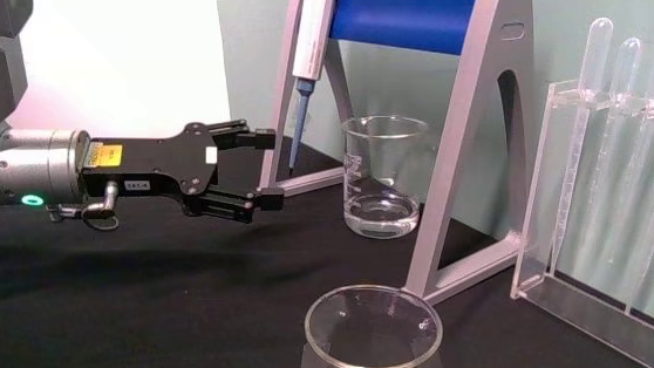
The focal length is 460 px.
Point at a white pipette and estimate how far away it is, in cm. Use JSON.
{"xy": [600, 31], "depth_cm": 31.0}
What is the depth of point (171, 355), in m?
0.342
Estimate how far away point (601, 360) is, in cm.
34.0
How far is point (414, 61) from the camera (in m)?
0.558
